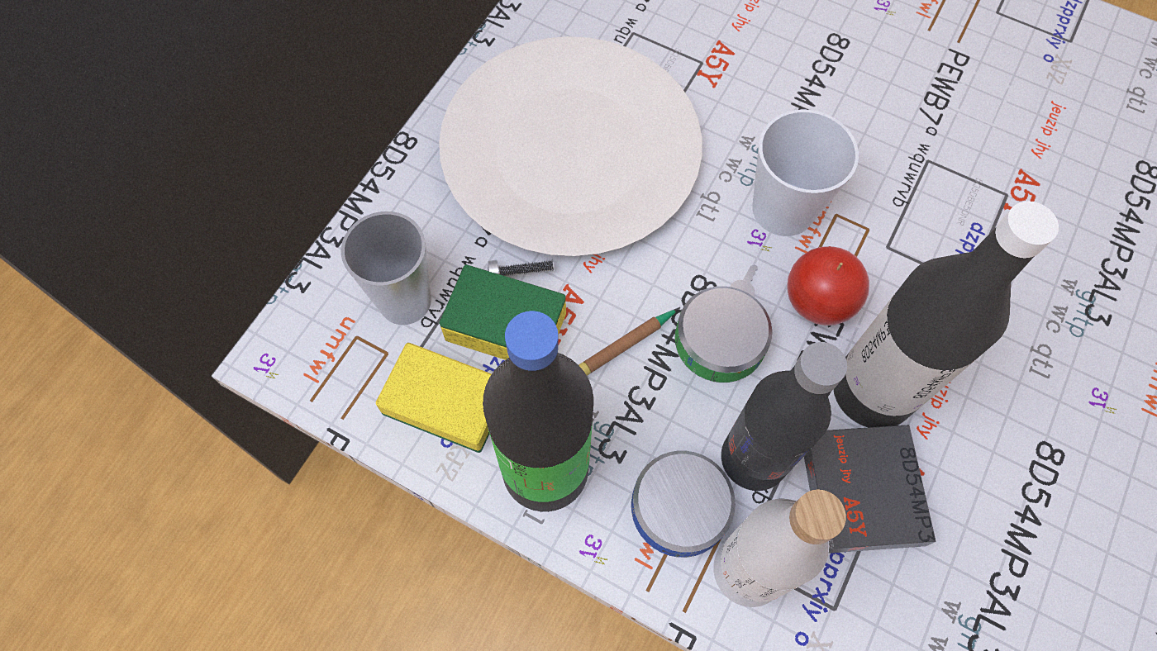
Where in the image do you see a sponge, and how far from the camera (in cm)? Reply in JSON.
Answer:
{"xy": [493, 308], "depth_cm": 79.0}

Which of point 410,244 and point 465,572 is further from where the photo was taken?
point 465,572

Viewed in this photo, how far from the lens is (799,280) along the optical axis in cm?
79.0

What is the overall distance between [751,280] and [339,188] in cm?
63.0

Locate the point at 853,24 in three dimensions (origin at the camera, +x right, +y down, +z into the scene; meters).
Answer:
(0.305, -0.334, 0.976)

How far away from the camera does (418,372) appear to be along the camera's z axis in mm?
775

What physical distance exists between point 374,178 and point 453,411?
0.276 meters

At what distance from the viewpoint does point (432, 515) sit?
1.499 metres

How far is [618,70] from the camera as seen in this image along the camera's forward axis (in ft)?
3.055

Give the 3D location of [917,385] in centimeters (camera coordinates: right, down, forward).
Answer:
(26.4, 4.7, 68.4)

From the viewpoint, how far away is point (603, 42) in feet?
3.072

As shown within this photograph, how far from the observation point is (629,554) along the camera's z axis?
74.4 cm

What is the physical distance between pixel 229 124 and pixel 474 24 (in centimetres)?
52.5

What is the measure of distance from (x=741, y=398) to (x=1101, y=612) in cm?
33.9

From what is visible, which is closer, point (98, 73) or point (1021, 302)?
point (98, 73)

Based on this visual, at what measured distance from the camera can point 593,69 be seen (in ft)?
3.064

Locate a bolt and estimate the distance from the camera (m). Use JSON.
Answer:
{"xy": [520, 268], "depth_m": 0.835}

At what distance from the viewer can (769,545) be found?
0.583 m
